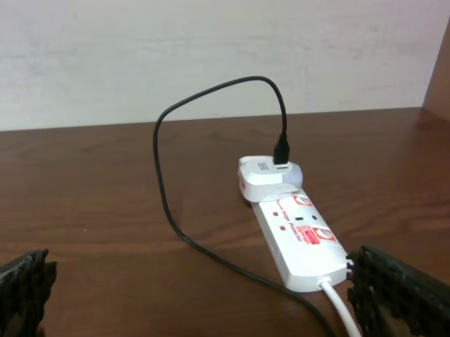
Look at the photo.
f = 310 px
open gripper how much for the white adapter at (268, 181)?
7 cm
